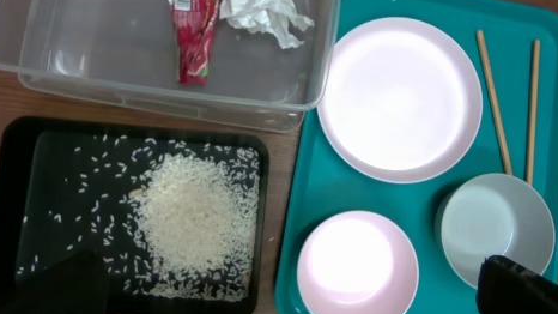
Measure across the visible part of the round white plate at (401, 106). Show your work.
Actual span ≈ 18.4 cm
Edge pixels: (380, 178), (425, 23)
Apparent span = √((425 − 380)² + (178 − 23)²) = 161 px
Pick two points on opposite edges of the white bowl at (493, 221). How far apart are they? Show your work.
Actual span ≈ 11.5 cm
Edge pixels: (439, 240), (551, 216)
Apparent span = √((551 − 439)² + (240 − 216)²) = 115 px
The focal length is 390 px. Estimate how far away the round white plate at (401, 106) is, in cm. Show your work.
Distance from the camera = focal length × actual span / apparent span = 390 × 18.4 / 161 = 44.6 cm
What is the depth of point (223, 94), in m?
0.44
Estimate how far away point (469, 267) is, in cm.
42.7
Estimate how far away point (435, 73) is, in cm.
45.3
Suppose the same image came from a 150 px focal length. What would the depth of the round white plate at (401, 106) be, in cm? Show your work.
Distance from the camera = focal length × actual span / apparent span = 150 × 18.4 / 161 = 17.1 cm
